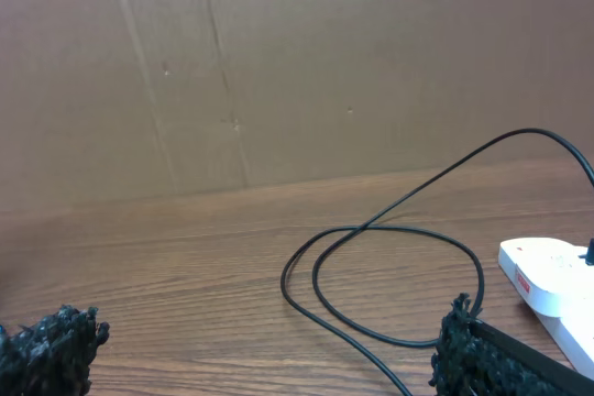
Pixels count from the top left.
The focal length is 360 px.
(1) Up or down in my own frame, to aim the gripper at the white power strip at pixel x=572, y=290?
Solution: In the gripper's own frame, pointing straight at the white power strip at pixel x=572, y=290 requires the gripper to move down.
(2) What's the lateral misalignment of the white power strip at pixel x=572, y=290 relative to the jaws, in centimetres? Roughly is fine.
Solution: The off-center distance of the white power strip at pixel x=572, y=290 from the gripper centerline is 21 centimetres to the right.
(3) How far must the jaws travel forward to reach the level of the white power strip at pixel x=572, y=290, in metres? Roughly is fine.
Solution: Projected onto the approach axis, the distance from the fingertips to the white power strip at pixel x=572, y=290 comes to 0.13 metres.
